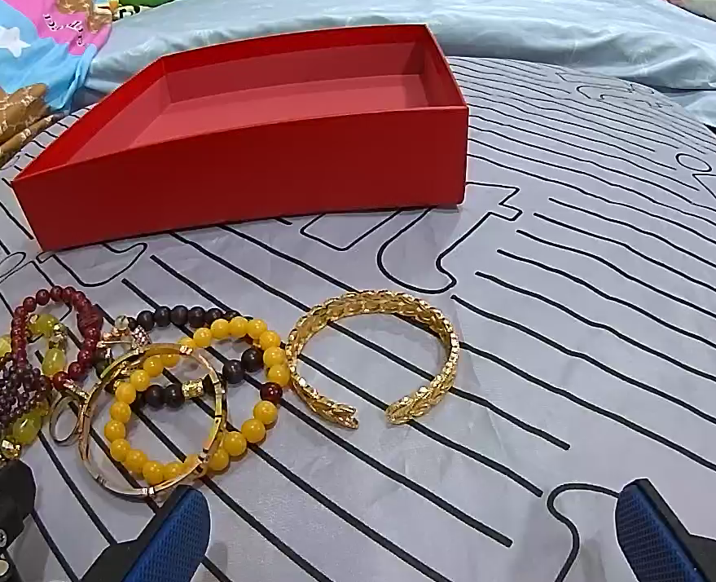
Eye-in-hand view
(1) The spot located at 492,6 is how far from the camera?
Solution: 0.57 m.
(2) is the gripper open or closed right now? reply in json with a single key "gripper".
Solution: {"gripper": "open"}
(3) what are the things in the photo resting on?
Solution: a pale grey sheet with black lines
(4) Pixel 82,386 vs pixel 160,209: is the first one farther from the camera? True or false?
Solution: False.
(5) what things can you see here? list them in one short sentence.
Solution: there's an open red box, a gold open-ended bangle, several beaded bracelets, a thin gold-coloured bangle, and patterned and light blue fabric at the back.
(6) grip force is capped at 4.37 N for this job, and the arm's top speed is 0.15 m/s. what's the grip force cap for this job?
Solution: the grip force is capped at 4.37 N.
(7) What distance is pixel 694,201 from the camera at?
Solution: 0.23 m.
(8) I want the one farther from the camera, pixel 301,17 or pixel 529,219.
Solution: Pixel 301,17.
